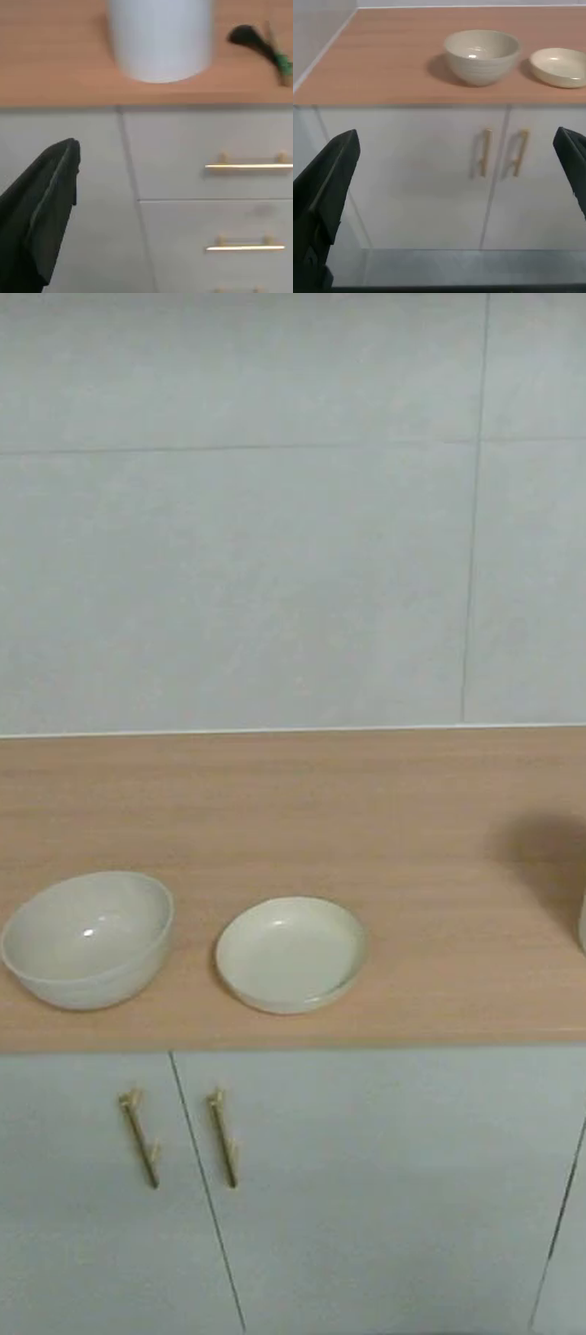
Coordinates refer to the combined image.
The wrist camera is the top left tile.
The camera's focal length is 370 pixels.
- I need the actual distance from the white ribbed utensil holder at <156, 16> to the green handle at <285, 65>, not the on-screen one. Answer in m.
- They're about 0.190 m apart.
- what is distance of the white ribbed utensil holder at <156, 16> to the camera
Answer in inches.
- The depth is 18.4 in.
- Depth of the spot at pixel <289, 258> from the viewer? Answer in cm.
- About 77.8 cm.
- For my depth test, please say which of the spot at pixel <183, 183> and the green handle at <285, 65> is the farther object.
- Probably the spot at pixel <183, 183>.
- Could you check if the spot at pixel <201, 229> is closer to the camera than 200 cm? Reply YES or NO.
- YES
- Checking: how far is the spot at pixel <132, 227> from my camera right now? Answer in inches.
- Estimated at 29.2 in.
